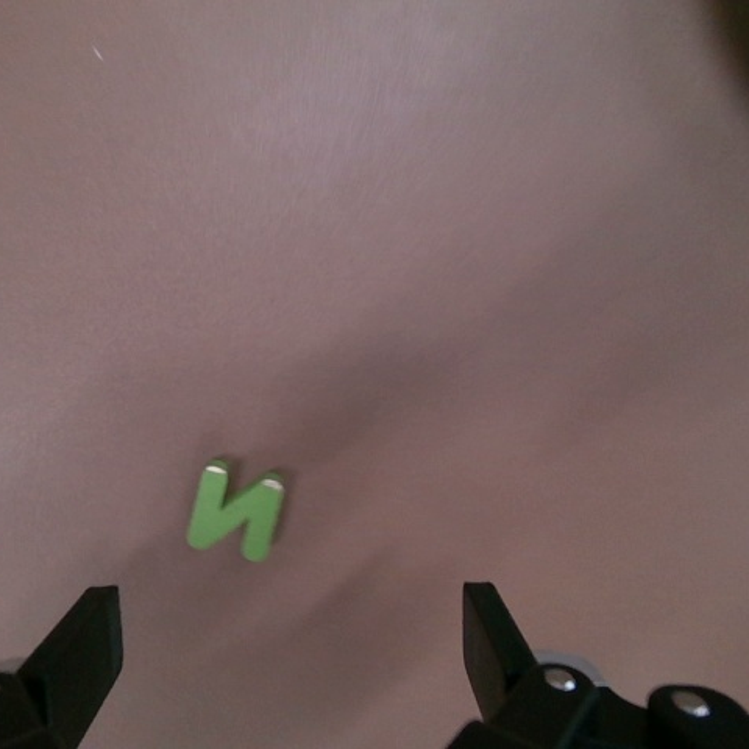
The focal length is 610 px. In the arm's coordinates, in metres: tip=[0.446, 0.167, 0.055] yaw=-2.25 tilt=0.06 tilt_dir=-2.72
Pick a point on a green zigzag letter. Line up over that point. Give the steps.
Green zigzag letter: pixel (253, 507)
Spot straight below the gripper: (291, 512)
Offset right in the picture ≈ -0.014 m
Offset up in the picture ≈ 0.004 m
Picture right, in the arm's axes = (cos(yaw), sin(yaw)) = (cos(-2.25), sin(-2.25)) = (-0.628, -0.778)
Picture up, in the arm's axes = (-sin(yaw), cos(yaw)) = (0.778, -0.628)
Move = offset right · picture right + offset up · picture up = -0.014 · (-0.628, -0.778) + 0.004 · (0.778, -0.628) = (0.012, 0.008) m
Goal = tip + move = (0.446, 0.167) + (0.012, 0.008) = (0.458, 0.175) m
Length of the move = √(0.012² + 0.008²) = 0.014 m
Lined up before moving (within 0.02 m)? 0.014 < 0.02, so yes
